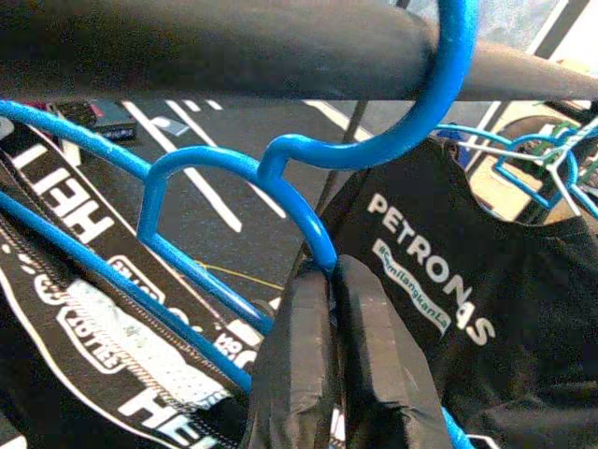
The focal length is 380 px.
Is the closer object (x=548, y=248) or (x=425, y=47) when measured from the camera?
(x=425, y=47)

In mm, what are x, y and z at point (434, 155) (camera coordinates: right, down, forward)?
(177, -91, 501)

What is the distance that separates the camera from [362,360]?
0.066m

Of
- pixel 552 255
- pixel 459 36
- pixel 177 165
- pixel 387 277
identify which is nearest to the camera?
pixel 459 36

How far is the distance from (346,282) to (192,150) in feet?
0.187

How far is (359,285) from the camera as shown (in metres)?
0.084

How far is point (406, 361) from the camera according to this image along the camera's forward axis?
67 mm

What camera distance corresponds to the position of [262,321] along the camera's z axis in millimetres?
127

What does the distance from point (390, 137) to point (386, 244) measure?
1.712 feet

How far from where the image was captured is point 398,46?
7.0cm

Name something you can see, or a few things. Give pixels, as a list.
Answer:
- blue hanger [307,154]

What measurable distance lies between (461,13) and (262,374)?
75mm

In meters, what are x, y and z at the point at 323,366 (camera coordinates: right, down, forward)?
(0.004, 0.024, 0.065)

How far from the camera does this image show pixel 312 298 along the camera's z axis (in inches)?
3.17

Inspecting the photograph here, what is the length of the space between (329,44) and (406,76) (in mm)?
20

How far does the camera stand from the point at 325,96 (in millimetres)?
72

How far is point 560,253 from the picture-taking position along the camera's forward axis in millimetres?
399

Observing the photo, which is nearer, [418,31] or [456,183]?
[418,31]
